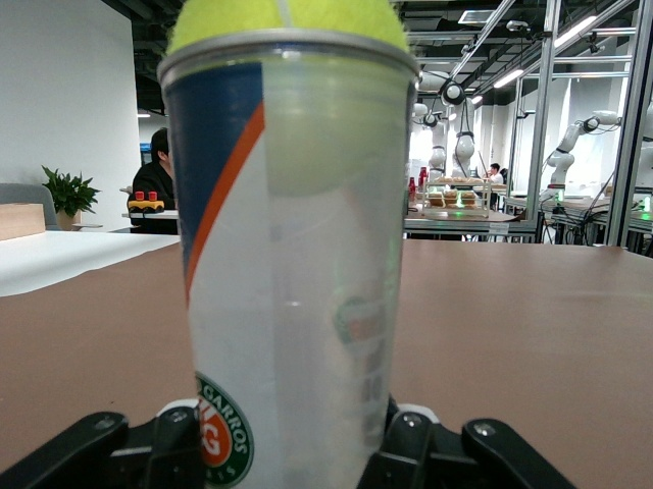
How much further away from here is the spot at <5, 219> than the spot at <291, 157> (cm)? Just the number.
106.7
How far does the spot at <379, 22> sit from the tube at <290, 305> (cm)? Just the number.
5.9
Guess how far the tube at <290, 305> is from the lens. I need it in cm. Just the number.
8.3
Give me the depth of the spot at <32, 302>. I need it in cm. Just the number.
56.2
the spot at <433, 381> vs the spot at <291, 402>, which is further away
spot at <433, 381>
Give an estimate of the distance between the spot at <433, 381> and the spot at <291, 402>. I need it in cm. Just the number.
30.1
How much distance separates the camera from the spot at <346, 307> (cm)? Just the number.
8.6
